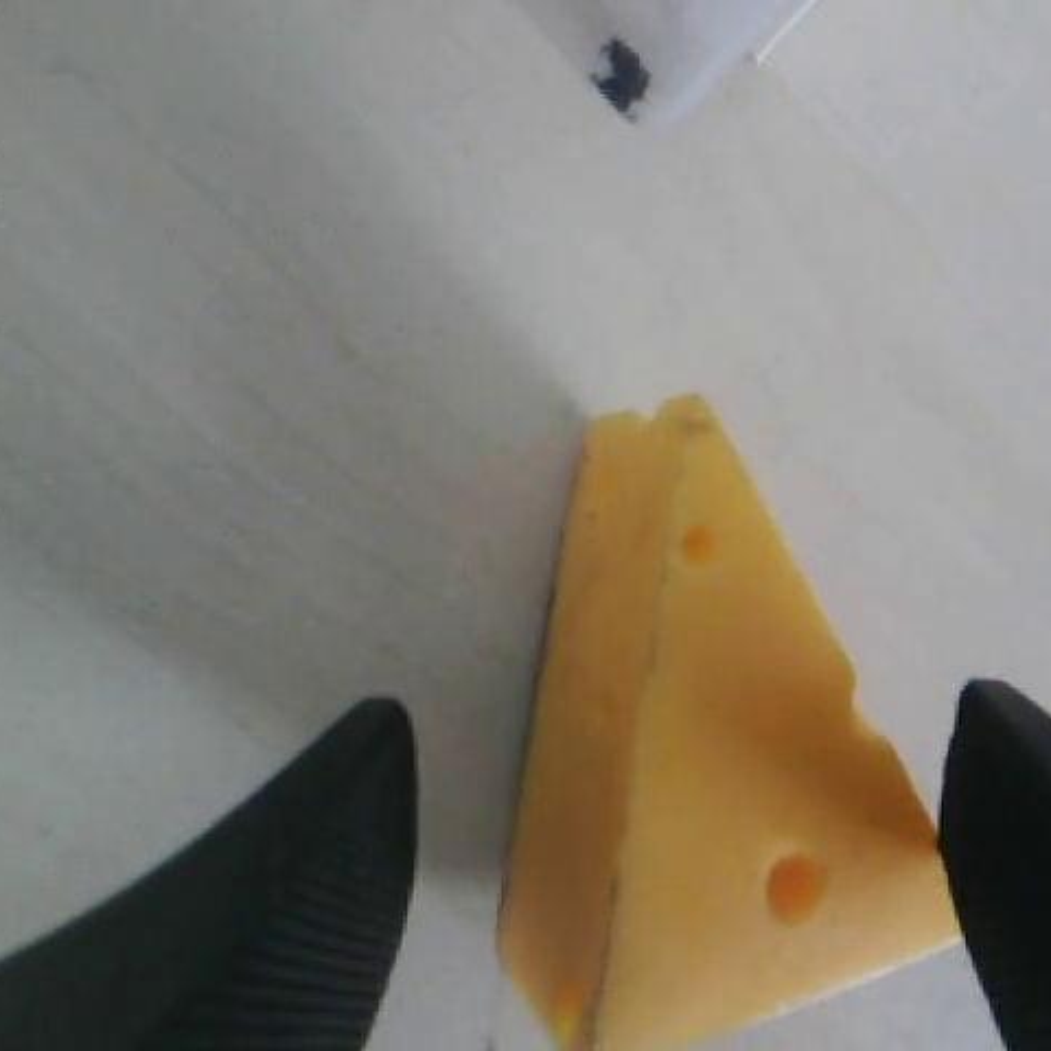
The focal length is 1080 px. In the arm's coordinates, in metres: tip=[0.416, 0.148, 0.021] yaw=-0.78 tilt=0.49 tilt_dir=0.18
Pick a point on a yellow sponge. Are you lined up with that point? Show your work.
Yellow sponge: at (710, 725)
Where the gripper would land: (677, 767)
Offset right in the picture ≈ -0.001 m
Offset up in the picture ≈ 0.006 m
Picture right, in the arm's axes = (cos(yaw), sin(yaw)) = (cos(-0.78), sin(-0.78)) = (0.711, -0.703)
Picture up, in the arm's axes = (-sin(yaw), cos(yaw)) = (0.703, 0.711)
Move = offset right * picture right + offset up * picture up = -0.001 * (0.711, -0.703) + 0.006 * (0.703, 0.711) = (0.004, 0.005) m
New position = tip + move = (0.416, 0.148) + (0.004, 0.005) = (0.420, 0.153) m
Length of the move = sqrt(0.004^2 + 0.005^2) = 0.006 m
Lined up (within 0.02 m)? 0.006 < 0.02, so yes
